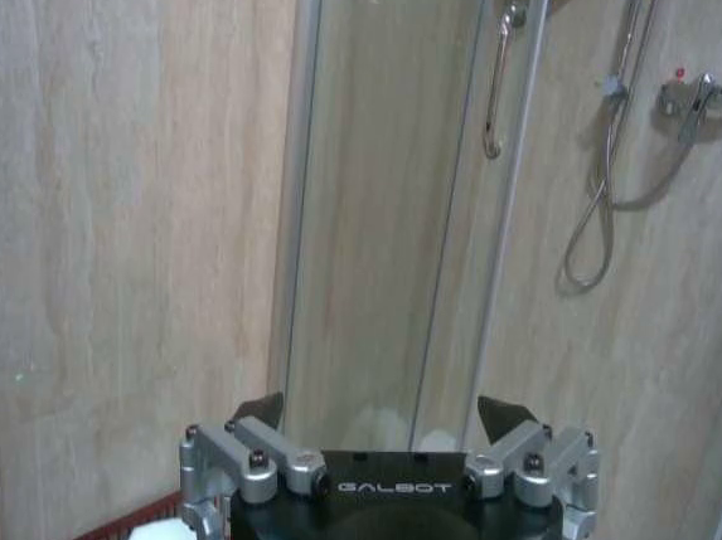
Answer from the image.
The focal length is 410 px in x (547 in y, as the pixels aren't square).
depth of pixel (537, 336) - 138.5cm.
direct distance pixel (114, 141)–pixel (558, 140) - 123.0cm.
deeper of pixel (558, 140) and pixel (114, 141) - Pixel (558, 140).
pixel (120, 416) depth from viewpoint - 78.4cm.
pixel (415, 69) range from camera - 69.2cm.
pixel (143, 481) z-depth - 84.3cm.
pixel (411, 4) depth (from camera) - 69.1cm.
